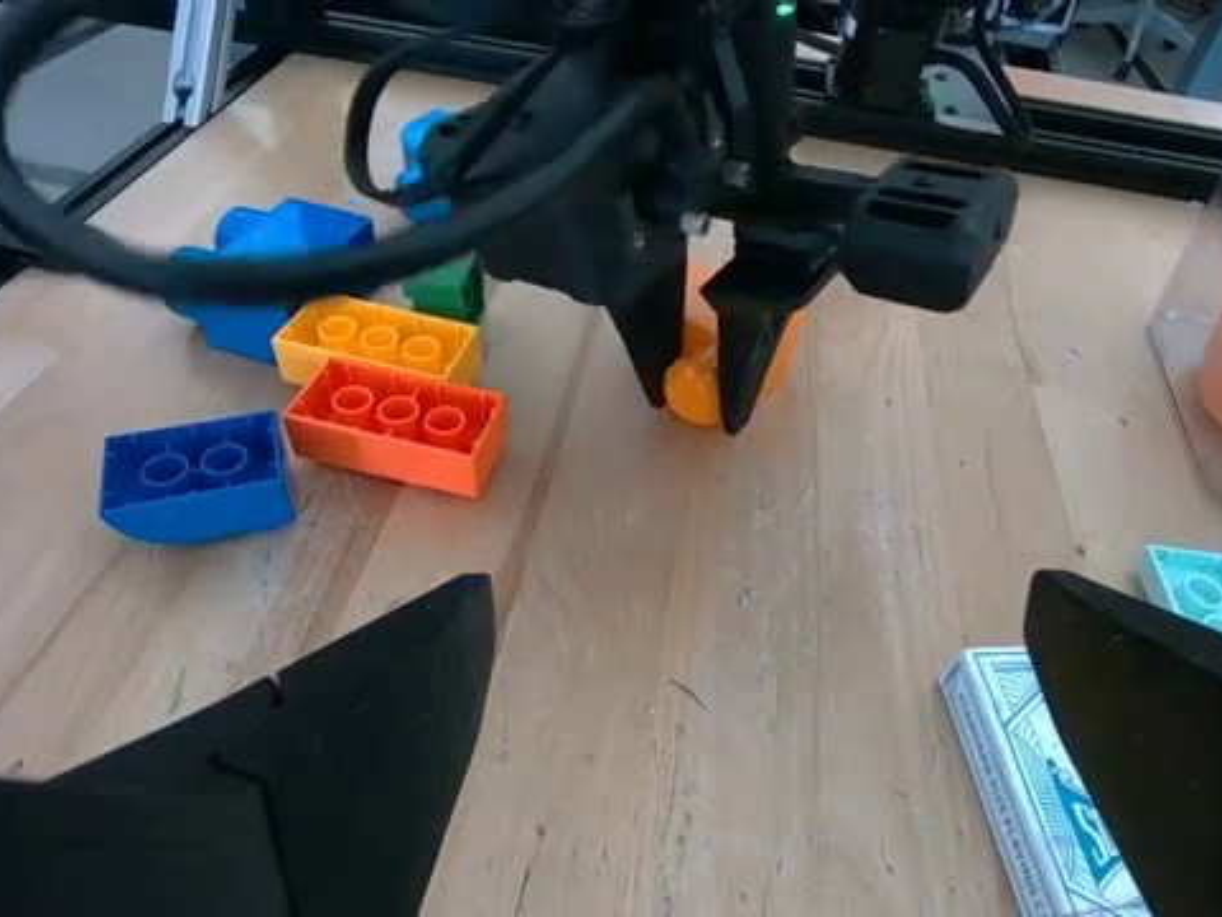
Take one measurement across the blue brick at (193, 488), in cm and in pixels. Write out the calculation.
Real size ≈ 3.7 cm
Opposite edges: (184, 426), (202, 542)
Size in the image = √((202 - 184)² + (542 - 426)²) = 117 px
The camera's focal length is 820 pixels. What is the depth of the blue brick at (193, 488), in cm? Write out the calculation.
Distance = focal length · real size / size in the image = 820 · 3.7 / 117 = 25.9 cm
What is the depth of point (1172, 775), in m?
0.078
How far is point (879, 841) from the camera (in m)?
0.211
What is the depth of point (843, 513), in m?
0.289
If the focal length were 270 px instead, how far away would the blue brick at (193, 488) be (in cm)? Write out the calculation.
Distance = focal length · real size / size in the image = 270 · 3.7 / 117 = 8.5 cm
